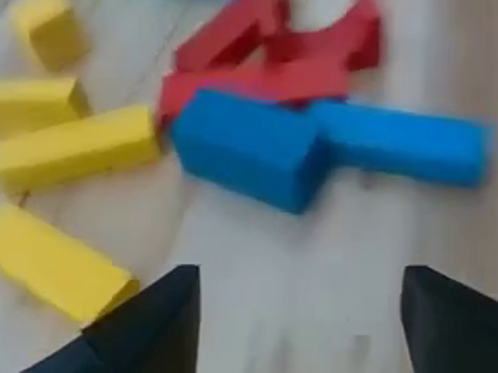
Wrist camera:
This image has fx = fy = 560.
(1) wondering how long the blue block seen at <252, 147> is
A: 4.9 in B: 2.6 in
Solution: B
(2) What's the grasp width for the blue block seen at <252, 147>?
A: 1.5 in B: 0.8 in
Solution: A
(3) I'm wondering how far the yellow block seen at <40, 258> is from the blue block seen at <252, 147>.
A: 3.7 in B: 2.6 in
Solution: A
(4) depth of the yellow block seen at <40, 258>
A: 13.8 in B: 5.4 in C: 3.4 in D: 8.7 in
Solution: D
